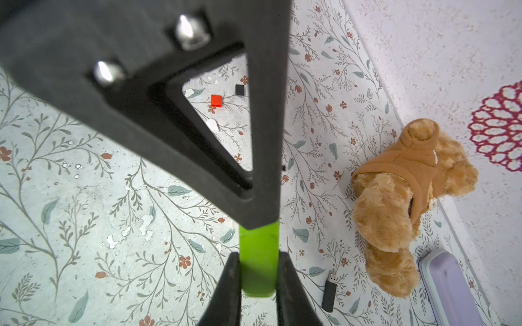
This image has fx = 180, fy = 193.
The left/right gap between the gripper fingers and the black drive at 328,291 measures 11.1cm right.
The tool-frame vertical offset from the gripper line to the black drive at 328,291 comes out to 22.1cm down.
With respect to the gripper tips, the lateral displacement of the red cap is 7.0cm left.
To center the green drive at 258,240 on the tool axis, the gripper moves 0.1cm left and 2.0cm up.
